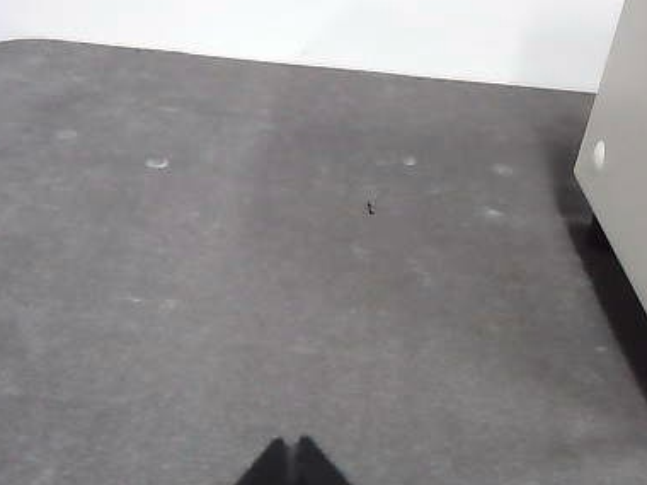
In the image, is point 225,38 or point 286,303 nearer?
point 286,303

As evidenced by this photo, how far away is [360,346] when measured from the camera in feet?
1.164

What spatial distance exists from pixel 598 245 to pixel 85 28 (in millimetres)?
476

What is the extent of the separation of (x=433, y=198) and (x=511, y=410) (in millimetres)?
202

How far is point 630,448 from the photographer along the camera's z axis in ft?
1.027

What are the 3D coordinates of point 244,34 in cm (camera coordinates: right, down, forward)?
(-7.1, -18.5, 69.4)

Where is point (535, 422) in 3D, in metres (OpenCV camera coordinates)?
(0.087, 0.075, 0.321)

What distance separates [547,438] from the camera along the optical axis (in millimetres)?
313

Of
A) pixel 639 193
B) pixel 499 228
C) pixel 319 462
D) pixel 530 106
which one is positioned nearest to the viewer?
pixel 319 462

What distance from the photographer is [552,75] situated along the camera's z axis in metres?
0.718

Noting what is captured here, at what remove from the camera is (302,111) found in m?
0.614

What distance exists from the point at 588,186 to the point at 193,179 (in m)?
0.236

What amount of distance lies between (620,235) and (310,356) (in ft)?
0.542

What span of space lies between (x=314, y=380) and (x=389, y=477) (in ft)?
0.195

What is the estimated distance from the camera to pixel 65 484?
26.7 cm

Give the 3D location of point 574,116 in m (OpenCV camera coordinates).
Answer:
(0.209, -0.105, 0.660)

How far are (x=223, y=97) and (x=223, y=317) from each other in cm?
30.5

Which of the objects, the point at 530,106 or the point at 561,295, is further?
the point at 530,106

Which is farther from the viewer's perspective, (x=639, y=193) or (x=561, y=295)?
(x=561, y=295)

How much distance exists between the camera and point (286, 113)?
0.611m

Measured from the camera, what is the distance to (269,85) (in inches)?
25.98

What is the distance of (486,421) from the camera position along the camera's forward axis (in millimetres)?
319

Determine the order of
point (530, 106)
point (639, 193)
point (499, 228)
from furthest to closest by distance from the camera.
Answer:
point (530, 106), point (499, 228), point (639, 193)
